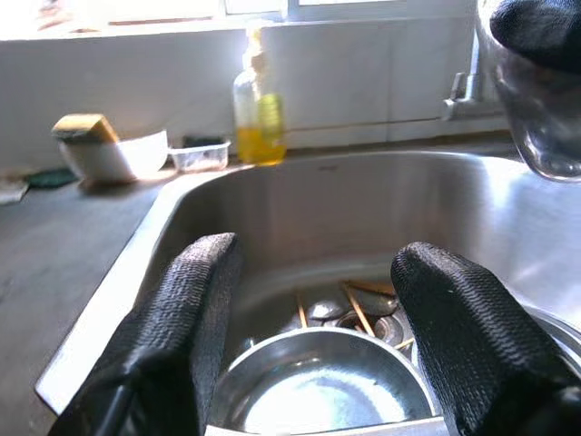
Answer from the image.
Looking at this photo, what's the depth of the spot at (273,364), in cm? It's 36.8 centimetres away.
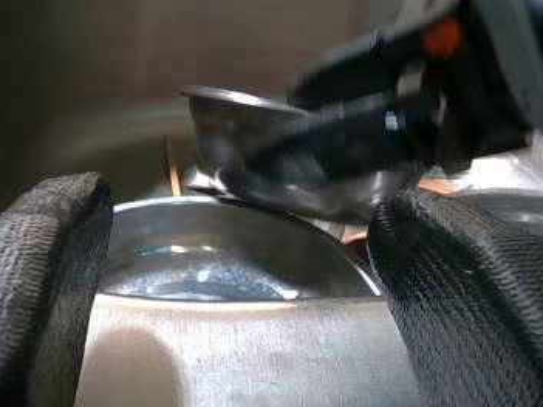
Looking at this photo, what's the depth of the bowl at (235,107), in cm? It's 26.9 centimetres away.
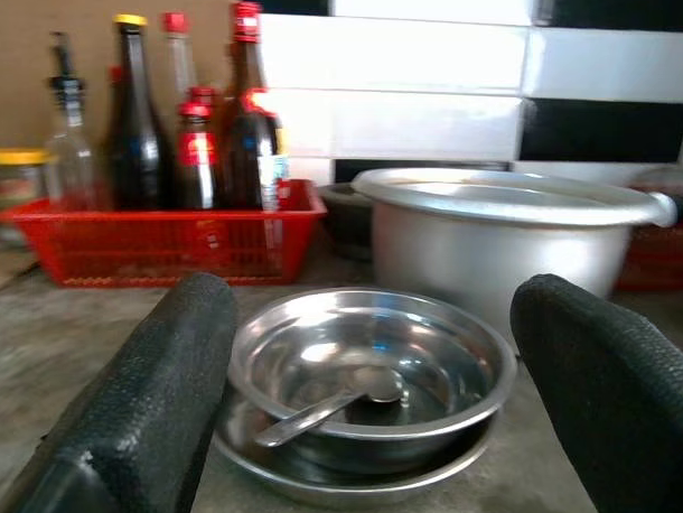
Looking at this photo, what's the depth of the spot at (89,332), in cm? It's 36.9 centimetres away.
